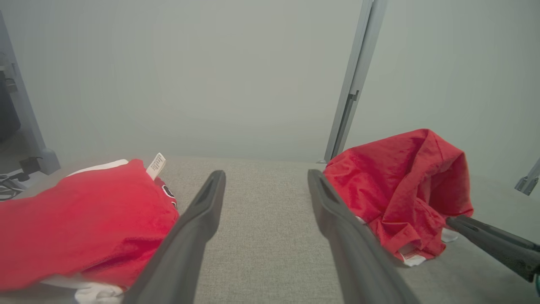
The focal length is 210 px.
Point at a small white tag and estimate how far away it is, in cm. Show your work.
Position in the image: (156, 166)
Edges: (149, 175), (163, 156)
Size in the image = sqrt((163 - 149)**2 + (175 - 156)**2) = 24 px
True size ~ 3.0 cm
Distance from the camera = focal length * true size / size in the image = 210 * 3.0 / 24 = 26.2 cm
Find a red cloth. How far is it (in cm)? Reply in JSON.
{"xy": [398, 176], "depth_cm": 27.6}
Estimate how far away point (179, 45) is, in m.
0.557
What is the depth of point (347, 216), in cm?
7.6
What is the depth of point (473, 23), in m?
0.601
